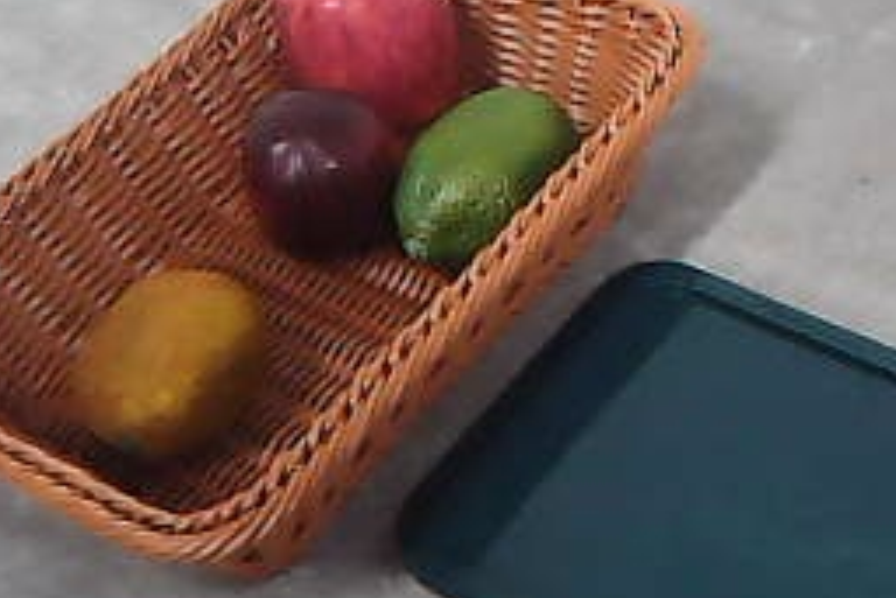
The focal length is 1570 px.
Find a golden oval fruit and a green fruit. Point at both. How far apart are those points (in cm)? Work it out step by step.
Golden oval fruit: pixel (169, 361), depth ≈ 52.9 cm
Green fruit: pixel (481, 169), depth ≈ 55.7 cm
Difference in the image plane ≈ 12.4 cm
Depth difference = 55.7 - 52.9 = 2.8 cm
Straight-line distance = √(difference in the image plane² + depth difference²) = √(12.4² + 2.8²) = 12.7 cm
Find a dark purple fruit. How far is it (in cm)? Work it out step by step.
Pixel: (320, 162)
Edge pixels: (315, 256), (329, 92)
Size in pixels = √((329 - 315)² + (256 - 92)²) = 165 px
True size ≈ 6.0 cm
Distance from the camera = focal length × true size / size in pixels = 1570 × 6.0 / 165 = 57.1 cm
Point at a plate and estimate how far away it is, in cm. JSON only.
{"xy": [873, 575], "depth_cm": 49.7}
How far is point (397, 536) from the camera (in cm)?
53.2
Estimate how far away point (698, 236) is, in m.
0.608
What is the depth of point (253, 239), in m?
0.621
